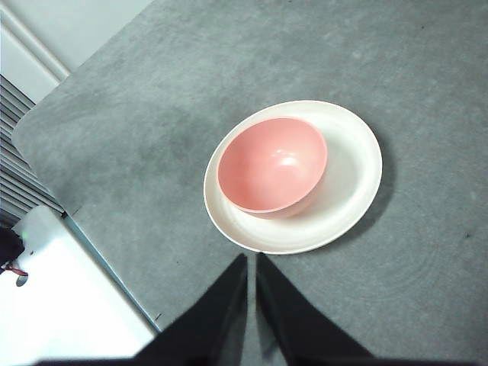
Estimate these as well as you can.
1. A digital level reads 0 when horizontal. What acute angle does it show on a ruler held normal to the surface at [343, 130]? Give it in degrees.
66 deg.
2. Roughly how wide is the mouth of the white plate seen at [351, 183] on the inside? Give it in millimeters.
193 millimeters.
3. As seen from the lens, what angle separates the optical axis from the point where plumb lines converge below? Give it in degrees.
38 deg.
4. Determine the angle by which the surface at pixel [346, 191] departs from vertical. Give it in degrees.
87 deg.
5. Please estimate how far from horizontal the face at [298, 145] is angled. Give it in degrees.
58 deg.
